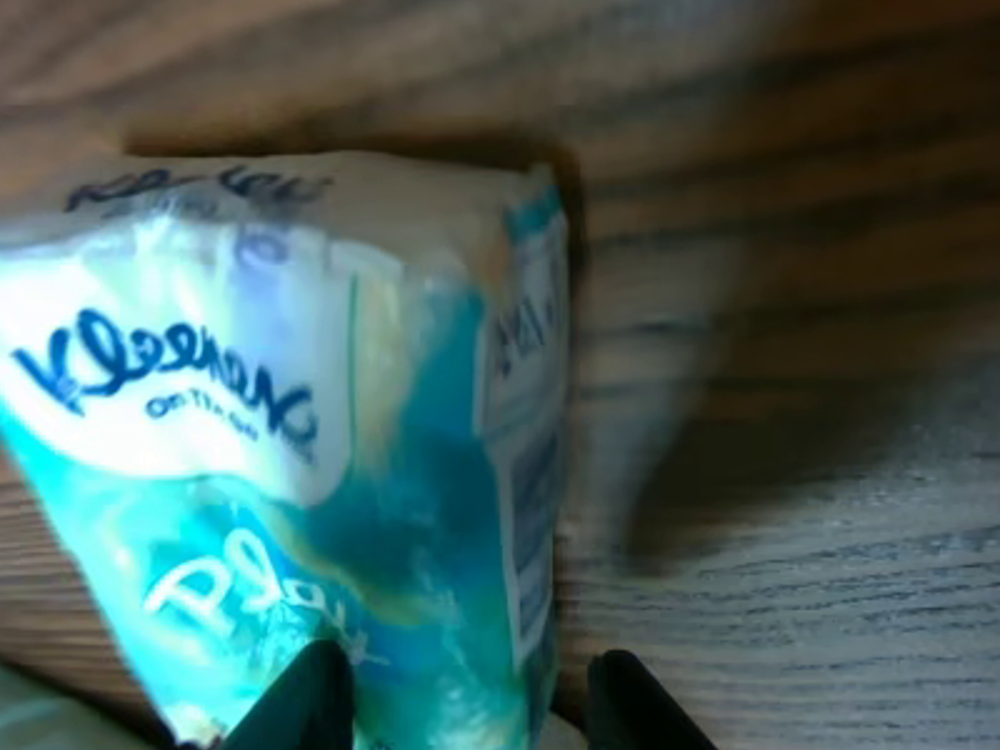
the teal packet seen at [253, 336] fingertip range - 52mm
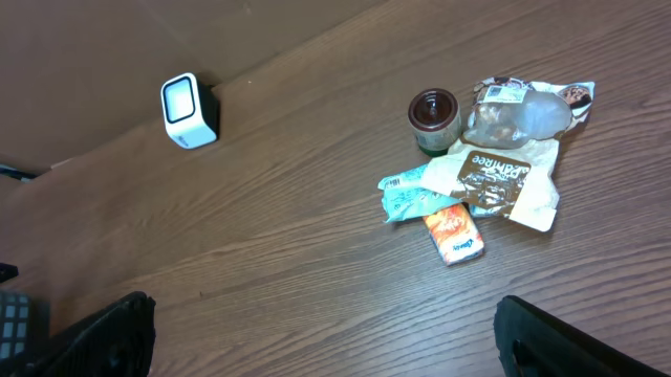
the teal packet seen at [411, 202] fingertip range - 375mm
